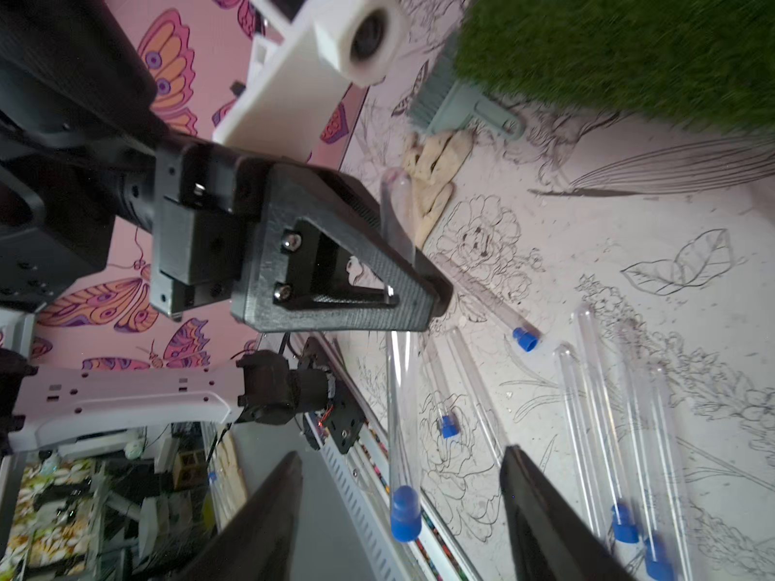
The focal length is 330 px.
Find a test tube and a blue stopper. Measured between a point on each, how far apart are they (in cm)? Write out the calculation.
Test tube: pixel (525, 333), depth: about 30.5 cm
Blue stopper: pixel (406, 501), depth: about 15.2 cm
Difference in the image plane: about 12.4 cm
Depth difference = 30.5 - 15.2 = 15.3 cm
Distance = sqrt(difference in the image plane^2 + depth difference^2) = sqrt(12.4^2 + 15.3^2) = 19.7 cm
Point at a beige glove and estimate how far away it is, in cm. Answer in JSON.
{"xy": [431, 164], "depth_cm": 42.1}
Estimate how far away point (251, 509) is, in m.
0.07
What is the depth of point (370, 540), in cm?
42.4
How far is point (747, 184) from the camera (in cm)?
22.3
